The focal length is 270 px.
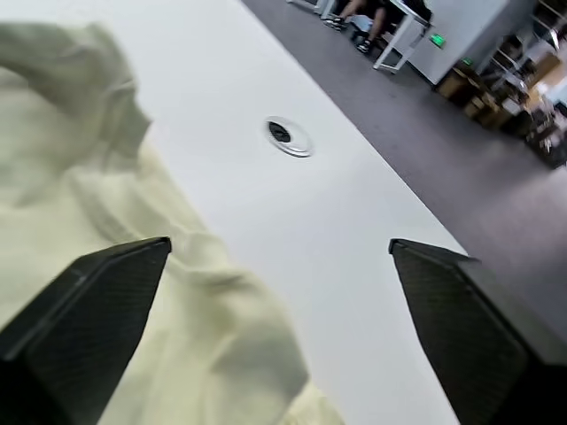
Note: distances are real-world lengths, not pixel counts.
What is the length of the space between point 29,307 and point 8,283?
85 mm

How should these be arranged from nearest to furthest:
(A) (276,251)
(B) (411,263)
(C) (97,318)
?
(C) (97,318), (B) (411,263), (A) (276,251)

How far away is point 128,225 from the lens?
14.6 cm

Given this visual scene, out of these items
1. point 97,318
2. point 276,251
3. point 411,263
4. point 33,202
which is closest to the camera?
point 97,318

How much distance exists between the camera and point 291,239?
20.8 cm

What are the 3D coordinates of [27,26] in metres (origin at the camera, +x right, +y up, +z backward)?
(-0.127, 0.100, -0.127)

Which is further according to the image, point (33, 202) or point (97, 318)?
point (33, 202)

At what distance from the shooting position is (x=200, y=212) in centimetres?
18.0

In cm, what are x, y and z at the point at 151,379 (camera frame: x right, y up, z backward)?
(-5.6, -6.4, -11.3)

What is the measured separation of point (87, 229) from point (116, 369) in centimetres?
9.3

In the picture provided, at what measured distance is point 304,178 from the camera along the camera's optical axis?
0.845 feet

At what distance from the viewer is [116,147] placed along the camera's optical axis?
16.7 centimetres

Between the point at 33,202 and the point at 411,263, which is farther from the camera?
the point at 33,202

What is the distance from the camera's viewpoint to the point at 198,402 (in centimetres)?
11.7

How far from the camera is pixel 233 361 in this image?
12.8 cm

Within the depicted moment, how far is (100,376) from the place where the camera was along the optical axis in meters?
0.07

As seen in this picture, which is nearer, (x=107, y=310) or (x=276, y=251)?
(x=107, y=310)

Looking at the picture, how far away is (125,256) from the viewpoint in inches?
2.90

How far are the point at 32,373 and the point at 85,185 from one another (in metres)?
0.13

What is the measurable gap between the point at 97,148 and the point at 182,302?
107 millimetres

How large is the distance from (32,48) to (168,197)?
9.9 centimetres

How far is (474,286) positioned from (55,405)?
89 mm

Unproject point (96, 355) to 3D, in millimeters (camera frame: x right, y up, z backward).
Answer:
(-45, -30, -63)
